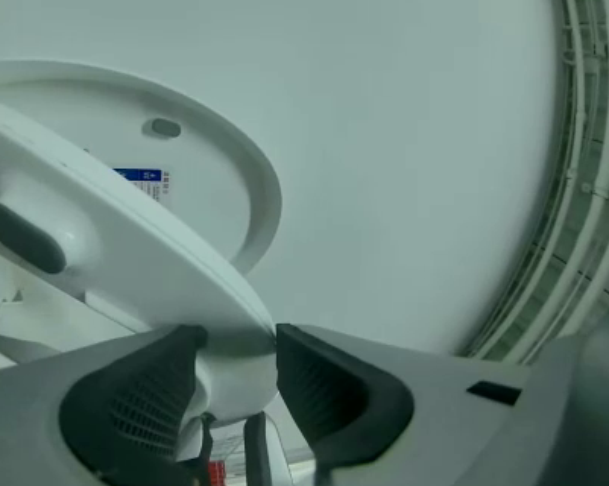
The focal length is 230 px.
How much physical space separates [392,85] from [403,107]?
0.182 feet

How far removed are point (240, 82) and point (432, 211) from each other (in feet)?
2.243

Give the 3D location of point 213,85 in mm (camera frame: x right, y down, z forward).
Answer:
(-119, -225, 263)

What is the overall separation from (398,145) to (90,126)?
594 mm

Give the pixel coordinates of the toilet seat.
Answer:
[114, 237]

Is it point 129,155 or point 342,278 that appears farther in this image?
point 342,278

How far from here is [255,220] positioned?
410 millimetres

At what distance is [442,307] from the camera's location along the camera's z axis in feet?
4.096

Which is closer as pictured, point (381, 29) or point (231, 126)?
point (231, 126)

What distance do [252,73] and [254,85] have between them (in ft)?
0.062

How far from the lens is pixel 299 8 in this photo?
273 millimetres

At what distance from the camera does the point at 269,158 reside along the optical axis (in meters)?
0.371

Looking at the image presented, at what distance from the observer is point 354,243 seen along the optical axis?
601 millimetres

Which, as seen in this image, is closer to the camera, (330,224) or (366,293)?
(330,224)

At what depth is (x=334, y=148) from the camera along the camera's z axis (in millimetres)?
435

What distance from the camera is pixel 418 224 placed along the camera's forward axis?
28.17 inches

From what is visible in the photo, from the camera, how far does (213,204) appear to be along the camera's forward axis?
0.359 metres

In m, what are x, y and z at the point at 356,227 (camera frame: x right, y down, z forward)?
(0.126, -0.037, 0.574)
